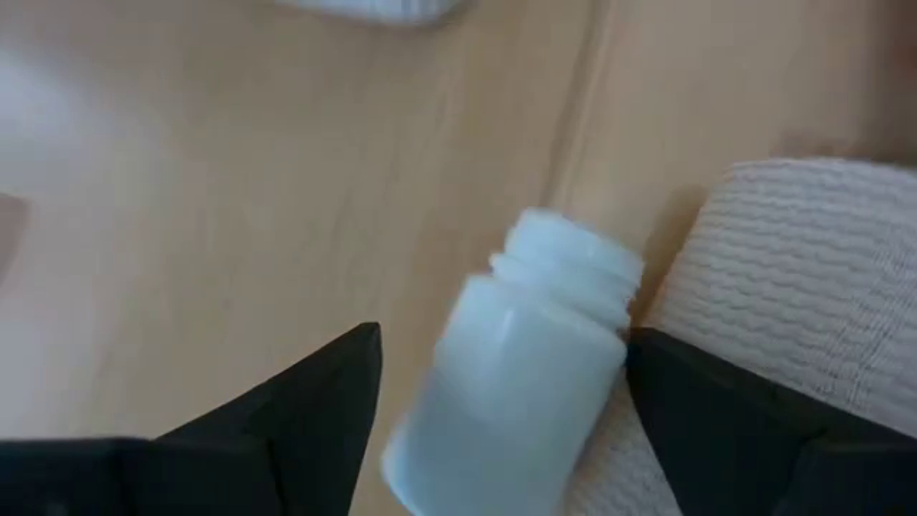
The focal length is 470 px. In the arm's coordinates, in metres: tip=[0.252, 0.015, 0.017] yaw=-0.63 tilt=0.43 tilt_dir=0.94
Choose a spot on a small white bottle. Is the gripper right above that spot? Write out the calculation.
Small white bottle: at (512, 380)
Going straight down, the gripper lands at: (505, 343)
Error right in the picture ~ 0.000 m
Error up in the picture ~ -0.006 m
Picture right, in the arm's axes = (cos(yaw), sin(yaw)) = (cos(-0.63), sin(-0.63)) = (0.808, -0.589)
Picture up, in the arm's axes = (-sin(yaw), cos(yaw)) = (0.589, 0.808)
Move = error right * picture right + error up * picture up = 0.000 * (0.808, -0.589) + (-0.006) * (0.589, 0.808) = (-0.004, -0.005) m
New position = tip + move = (0.252, 0.015) + (-0.004, -0.005) = (0.248, 0.010) m
Length of the move = sqrt((-0.004)**2 + (-0.005)**2) = 0.006 m
Lined up (within 0.02 m)? 0.006 < 0.02, so yes
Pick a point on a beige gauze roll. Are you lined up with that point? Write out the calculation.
Beige gauze roll: at (803, 310)
Going straight down, the gripper lands at: (505, 343)
Error right in the picture ~ 0.055 m
Error up in the picture ~ 0.008 m
Picture right, in the arm's axes = (cos(yaw), sin(yaw)) = (cos(-0.63), sin(-0.63)) = (0.808, -0.589)
Picture up, in the arm's axes = (-sin(yaw), cos(yaw)) = (0.589, 0.808)
Move = error right * picture right + error up * picture up = 0.055 * (0.808, -0.589) + 0.008 * (0.589, 0.808) = (0.049, -0.026) m
New position = tip + move = (0.252, 0.015) + (0.049, -0.026) = (0.301, -0.011) m
Length of the move = sqrt(0.049**2 + (-0.026)**2) = 0.055 m
Lined up (within 0.02 m)? 0.055 >= 0.02, so no
